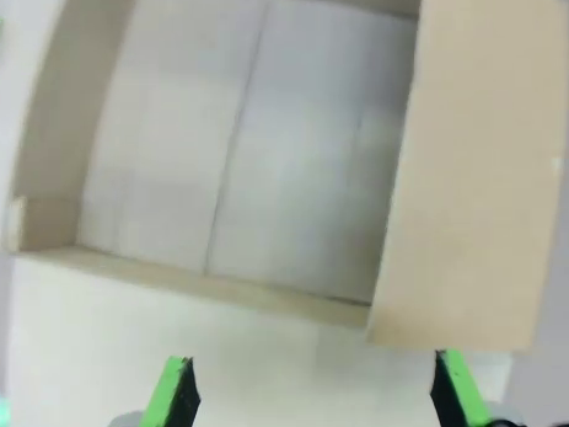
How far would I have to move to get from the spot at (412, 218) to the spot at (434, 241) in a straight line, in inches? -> 0.7 in
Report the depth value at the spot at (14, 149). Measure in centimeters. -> 25.7 cm
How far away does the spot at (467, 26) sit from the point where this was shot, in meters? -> 0.219 m
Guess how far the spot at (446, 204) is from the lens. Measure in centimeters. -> 21.7 cm
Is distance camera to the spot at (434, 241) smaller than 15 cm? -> no
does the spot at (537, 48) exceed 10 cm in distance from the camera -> yes
